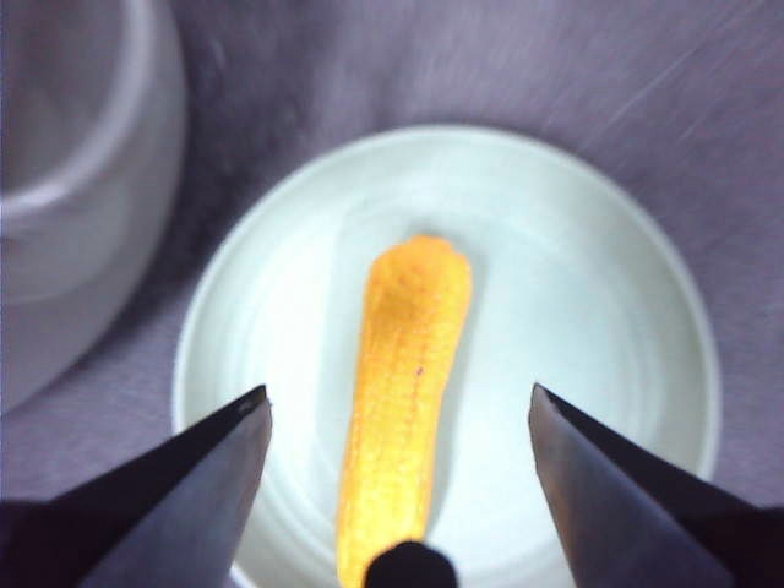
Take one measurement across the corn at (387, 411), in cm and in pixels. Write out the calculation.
True span: about 3.1 cm
Endpoints: (351, 406), (438, 419)
Span in the image = sqrt((438 - 351)^2 + (419 - 406)^2) = 88 px
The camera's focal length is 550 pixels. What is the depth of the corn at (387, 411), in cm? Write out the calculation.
Depth = focal length * true span / span in the image = 550 * 3.1 / 88 = 19.4 cm
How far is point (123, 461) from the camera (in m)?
0.229
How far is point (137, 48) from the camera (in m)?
0.110
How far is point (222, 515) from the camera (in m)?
0.101
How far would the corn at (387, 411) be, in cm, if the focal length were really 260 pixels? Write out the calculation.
Depth = focal length * true span / span in the image = 260 * 3.1 / 88 = 9.2 cm
